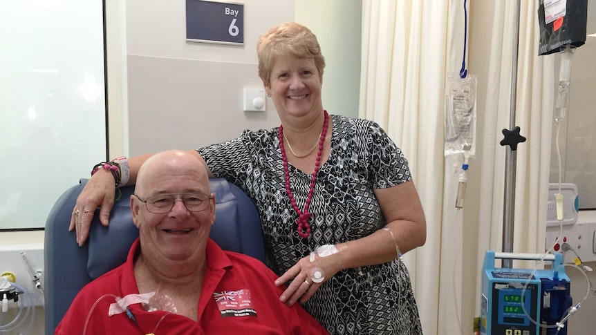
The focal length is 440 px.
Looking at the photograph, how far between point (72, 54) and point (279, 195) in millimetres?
1324

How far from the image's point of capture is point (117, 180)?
1.41m

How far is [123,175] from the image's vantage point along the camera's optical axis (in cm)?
142

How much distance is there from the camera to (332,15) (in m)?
2.61

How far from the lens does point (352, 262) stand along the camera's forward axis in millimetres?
1341

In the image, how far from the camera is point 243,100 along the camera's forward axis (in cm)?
202

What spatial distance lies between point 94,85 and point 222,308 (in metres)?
1.38

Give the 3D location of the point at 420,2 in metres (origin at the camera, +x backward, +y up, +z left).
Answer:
(-2.04, 0.76, -0.56)

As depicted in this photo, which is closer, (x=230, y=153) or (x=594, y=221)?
(x=230, y=153)

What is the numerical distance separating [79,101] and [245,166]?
1054 mm

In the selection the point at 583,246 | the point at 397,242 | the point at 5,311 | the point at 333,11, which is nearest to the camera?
the point at 397,242

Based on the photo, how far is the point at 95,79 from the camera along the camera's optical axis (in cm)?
211

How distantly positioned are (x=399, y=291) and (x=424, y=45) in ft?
3.70

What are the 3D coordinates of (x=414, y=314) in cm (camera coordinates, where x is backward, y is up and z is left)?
(-154, -51, -40)

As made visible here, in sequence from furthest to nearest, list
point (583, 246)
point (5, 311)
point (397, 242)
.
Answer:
point (583, 246) > point (5, 311) > point (397, 242)

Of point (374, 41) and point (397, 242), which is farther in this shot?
point (374, 41)

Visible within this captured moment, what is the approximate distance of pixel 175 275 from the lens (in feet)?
4.27

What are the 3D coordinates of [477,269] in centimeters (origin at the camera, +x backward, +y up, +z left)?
(-204, -47, -82)

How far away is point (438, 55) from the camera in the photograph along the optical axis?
6.27 feet

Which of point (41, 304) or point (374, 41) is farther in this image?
point (374, 41)

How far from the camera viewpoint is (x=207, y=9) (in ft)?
6.34

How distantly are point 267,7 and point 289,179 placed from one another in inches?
38.3

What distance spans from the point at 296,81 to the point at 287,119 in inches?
5.5
